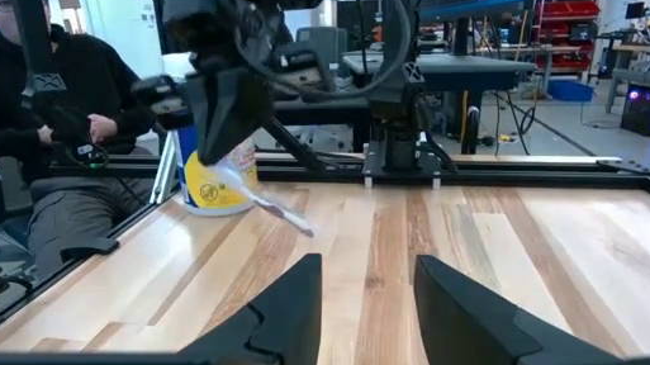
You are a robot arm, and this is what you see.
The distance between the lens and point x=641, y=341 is 31 cm.
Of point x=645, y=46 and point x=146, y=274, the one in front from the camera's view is point x=146, y=274.
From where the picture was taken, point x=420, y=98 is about 63 cm away.
